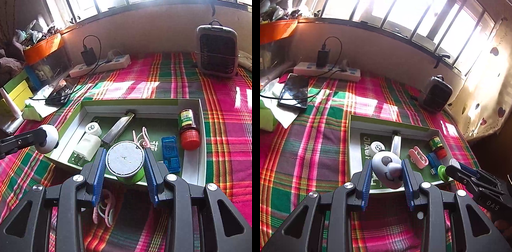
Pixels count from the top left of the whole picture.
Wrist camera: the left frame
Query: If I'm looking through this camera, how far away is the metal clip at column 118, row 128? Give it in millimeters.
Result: 239 mm
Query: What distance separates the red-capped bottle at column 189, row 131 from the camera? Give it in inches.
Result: 6.7 in
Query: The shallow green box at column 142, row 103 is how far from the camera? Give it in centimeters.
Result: 24.8 cm
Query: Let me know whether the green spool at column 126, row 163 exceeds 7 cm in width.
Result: nope
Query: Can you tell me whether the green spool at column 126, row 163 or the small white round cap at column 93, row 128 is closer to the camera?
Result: the green spool
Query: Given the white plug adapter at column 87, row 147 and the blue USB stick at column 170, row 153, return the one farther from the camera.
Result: the white plug adapter
